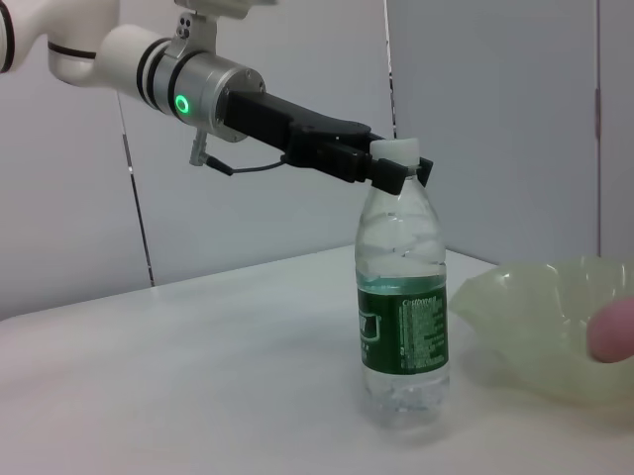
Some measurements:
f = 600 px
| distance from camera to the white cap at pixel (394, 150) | 39.3 cm |
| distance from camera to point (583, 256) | 56.7 cm |
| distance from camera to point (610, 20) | 54.2 cm |
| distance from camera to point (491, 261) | 77.7 cm |
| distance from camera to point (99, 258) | 81.7 cm |
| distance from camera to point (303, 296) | 73.0 cm |
